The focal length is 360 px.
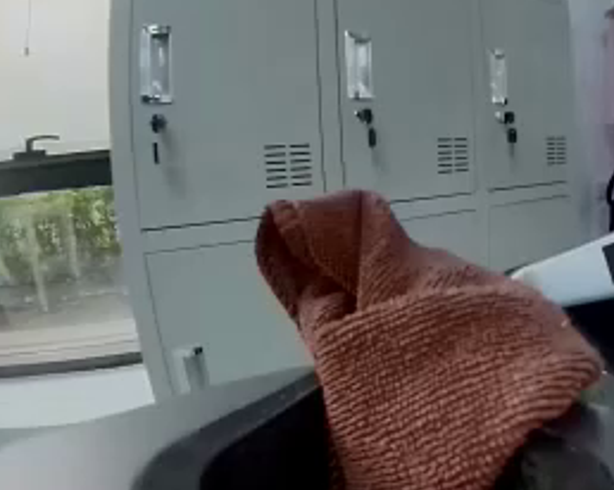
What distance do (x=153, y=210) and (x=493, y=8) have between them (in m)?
0.673

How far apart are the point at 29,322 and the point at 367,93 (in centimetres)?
142.6

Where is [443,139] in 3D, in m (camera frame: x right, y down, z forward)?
(0.226, -0.175, 0.549)

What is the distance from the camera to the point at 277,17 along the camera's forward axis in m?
0.440

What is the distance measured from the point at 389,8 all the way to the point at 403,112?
17.1 centimetres

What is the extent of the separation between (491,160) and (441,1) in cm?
30.0

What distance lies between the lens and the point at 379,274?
9.0cm

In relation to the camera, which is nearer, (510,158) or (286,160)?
(286,160)

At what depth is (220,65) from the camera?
43.7cm

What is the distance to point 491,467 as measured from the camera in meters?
0.065

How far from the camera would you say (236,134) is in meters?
0.464

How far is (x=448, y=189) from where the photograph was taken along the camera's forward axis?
571mm

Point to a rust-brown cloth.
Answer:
[420, 391]

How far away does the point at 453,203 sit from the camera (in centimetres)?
58.1

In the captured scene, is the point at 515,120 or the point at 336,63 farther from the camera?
the point at 515,120

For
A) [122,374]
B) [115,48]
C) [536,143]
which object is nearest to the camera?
[115,48]

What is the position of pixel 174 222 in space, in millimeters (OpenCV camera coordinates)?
(-175, -28, 468)

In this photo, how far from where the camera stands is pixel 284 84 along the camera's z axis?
465 mm
